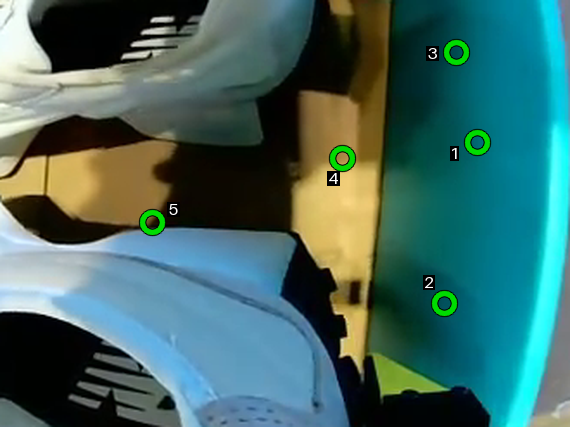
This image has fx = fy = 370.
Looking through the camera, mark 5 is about 0.203 metres away.
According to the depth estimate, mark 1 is 0.113 metres from the camera.
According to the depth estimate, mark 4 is 0.209 metres from the camera.
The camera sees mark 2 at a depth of 0.129 metres.
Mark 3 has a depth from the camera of 0.126 metres.
